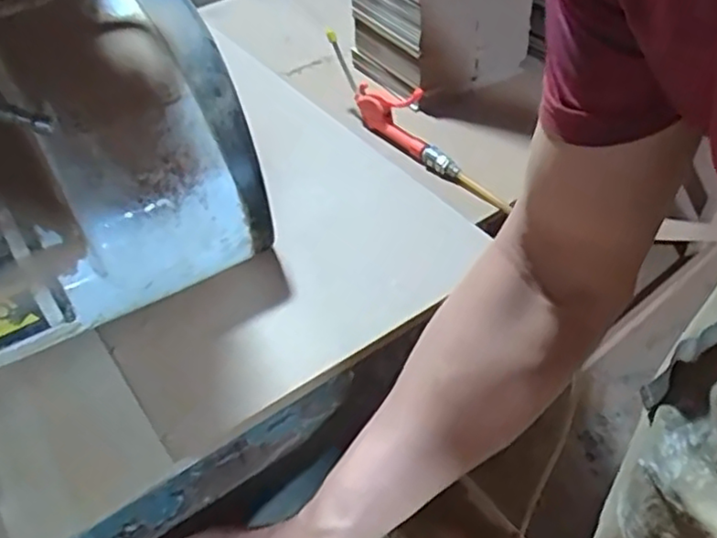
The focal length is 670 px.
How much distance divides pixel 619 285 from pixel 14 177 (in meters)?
0.438

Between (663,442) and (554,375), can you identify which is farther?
(663,442)

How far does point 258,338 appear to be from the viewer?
48.3 cm

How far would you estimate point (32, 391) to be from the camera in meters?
0.442

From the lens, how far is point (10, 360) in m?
0.444

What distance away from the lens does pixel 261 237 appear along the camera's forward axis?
19.56 inches

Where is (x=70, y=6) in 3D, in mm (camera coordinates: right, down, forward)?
(-209, -191, 488)

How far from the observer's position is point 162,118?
457mm

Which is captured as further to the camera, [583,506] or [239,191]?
[583,506]

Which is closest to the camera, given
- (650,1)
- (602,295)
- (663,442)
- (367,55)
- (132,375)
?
(650,1)

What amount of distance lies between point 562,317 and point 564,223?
0.066 m

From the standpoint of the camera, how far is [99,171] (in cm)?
43.8

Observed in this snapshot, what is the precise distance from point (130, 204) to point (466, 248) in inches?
10.89

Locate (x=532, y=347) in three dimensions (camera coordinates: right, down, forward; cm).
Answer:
(10.9, 4.9, 41.3)

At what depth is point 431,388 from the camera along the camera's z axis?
42.4cm

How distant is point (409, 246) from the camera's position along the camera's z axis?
566 millimetres

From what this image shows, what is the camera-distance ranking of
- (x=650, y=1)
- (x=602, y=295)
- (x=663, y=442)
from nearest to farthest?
(x=650, y=1), (x=602, y=295), (x=663, y=442)

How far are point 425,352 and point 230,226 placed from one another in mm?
165

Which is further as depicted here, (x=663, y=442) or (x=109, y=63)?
(x=663, y=442)

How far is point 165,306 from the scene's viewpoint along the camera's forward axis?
1.610 feet

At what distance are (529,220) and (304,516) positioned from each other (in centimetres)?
23.2

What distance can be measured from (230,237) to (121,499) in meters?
0.187

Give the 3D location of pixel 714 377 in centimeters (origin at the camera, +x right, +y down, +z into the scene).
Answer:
(30.4, 9.2, 56.1)
